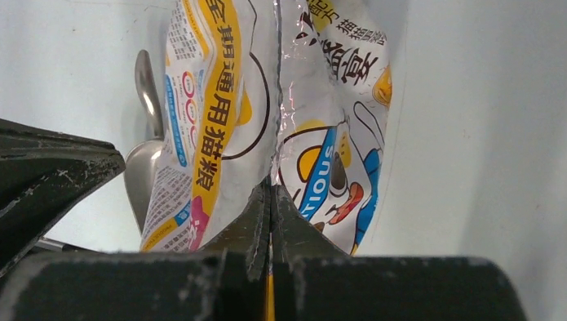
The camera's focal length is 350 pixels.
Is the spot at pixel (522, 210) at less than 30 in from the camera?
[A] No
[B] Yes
[B]
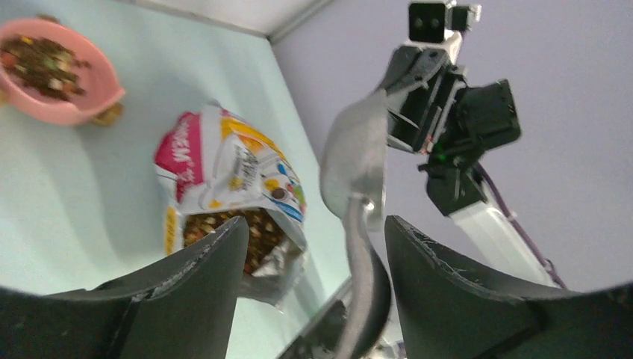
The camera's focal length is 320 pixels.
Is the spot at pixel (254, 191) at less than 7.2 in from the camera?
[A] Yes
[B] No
[B]
